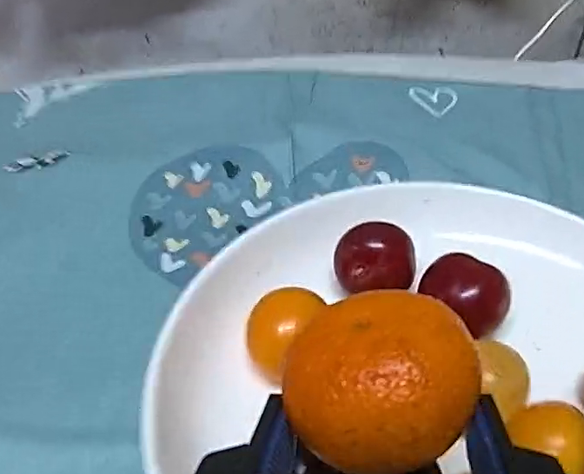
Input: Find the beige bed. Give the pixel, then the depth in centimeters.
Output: There isn't a beige bed in this view.
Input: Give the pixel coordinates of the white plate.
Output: x=560, y=258
